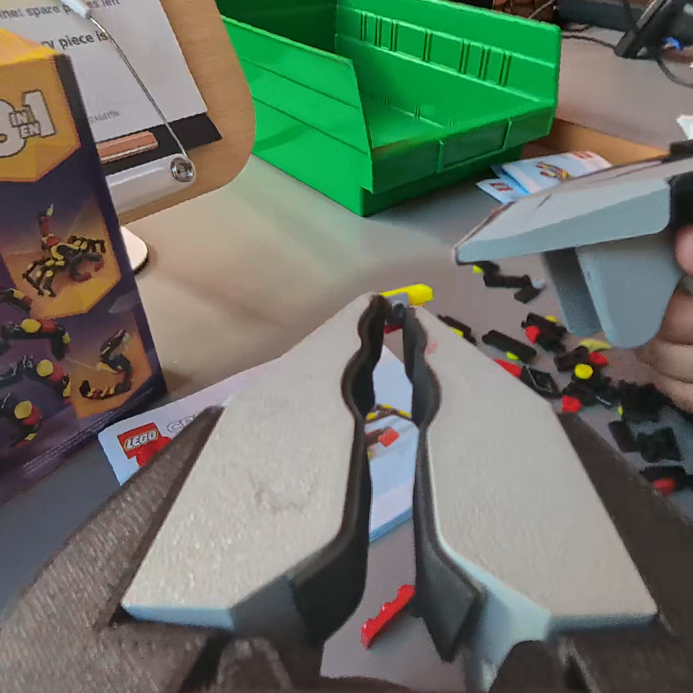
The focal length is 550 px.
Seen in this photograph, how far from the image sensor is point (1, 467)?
8.13 inches

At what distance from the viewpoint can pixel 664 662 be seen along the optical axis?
5.5 centimetres

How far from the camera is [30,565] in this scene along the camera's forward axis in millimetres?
195

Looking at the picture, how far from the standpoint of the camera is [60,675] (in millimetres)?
61

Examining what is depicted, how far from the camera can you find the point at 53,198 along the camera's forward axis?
18.1cm

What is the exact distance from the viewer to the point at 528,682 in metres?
0.055

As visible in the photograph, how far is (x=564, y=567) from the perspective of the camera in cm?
6.6

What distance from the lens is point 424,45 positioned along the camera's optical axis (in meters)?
0.520

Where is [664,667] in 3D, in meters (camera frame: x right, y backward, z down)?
(0.035, -0.055, 0.035)

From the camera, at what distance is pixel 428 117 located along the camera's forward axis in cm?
54.4
